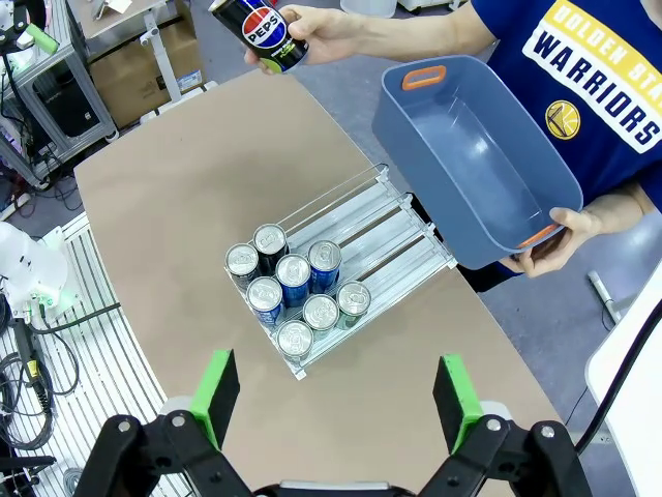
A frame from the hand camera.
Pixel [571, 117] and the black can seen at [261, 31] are 47.6 cm apart.
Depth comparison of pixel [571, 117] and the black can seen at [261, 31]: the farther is pixel [571, 117].
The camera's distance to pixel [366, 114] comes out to 193.1 cm.
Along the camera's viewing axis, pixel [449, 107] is 55.7 cm out.
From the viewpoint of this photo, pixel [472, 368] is 64.9 cm away.
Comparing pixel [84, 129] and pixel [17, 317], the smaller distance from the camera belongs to pixel [17, 317].
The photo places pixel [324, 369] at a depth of 63.4 cm.
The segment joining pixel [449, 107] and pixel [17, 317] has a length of 107.1 cm.
